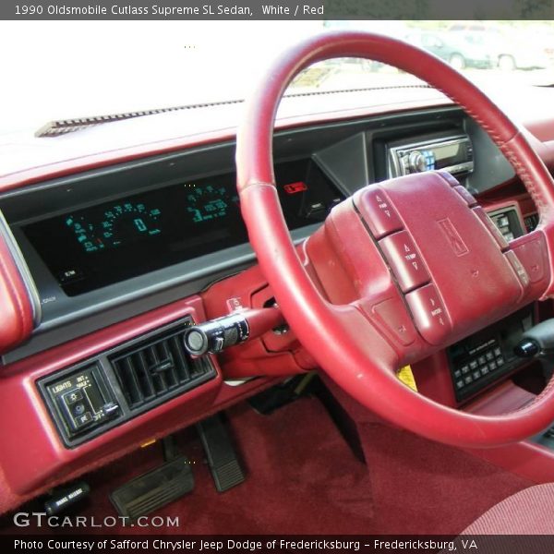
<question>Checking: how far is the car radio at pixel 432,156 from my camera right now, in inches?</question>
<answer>67.9 inches from the camera.</answer>
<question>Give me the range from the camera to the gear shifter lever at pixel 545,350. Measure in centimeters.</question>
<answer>I'd say 159.7 centimeters.</answer>
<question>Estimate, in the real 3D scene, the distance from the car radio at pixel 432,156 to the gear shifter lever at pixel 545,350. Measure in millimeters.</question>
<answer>Estimated: 399 millimeters.</answer>
